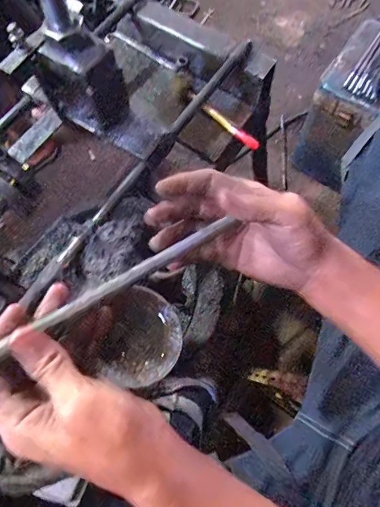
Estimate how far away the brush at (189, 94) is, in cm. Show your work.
Edge pixels: (177, 75), (256, 150)
Real size across the view ≈ 17.1 cm
Apparent size = √((256 − 177)² + (150 − 75)²) = 109 px
Focal length ≈ 360 px
Depth = focal length × real size / apparent size = 360 × 17.1 / 109 = 56.5 cm
